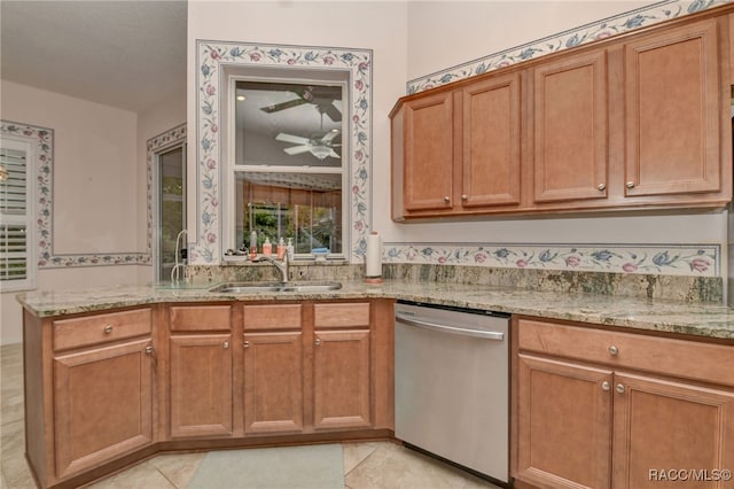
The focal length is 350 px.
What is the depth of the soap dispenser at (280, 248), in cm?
248.2
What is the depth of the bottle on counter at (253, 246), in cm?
255.5
